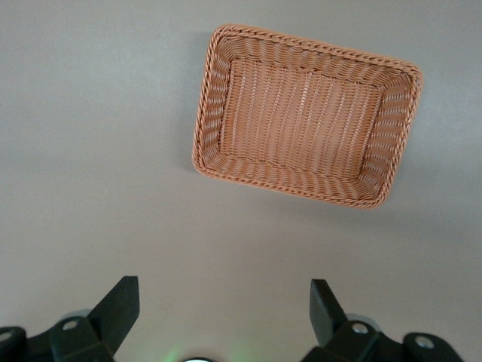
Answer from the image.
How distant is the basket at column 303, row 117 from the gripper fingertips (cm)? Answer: 42.8 centimetres
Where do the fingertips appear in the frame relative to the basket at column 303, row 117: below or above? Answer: below
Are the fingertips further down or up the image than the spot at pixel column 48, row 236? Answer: down
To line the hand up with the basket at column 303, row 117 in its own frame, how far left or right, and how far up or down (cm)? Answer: 12.0 centimetres to the right; 15.1 centimetres up
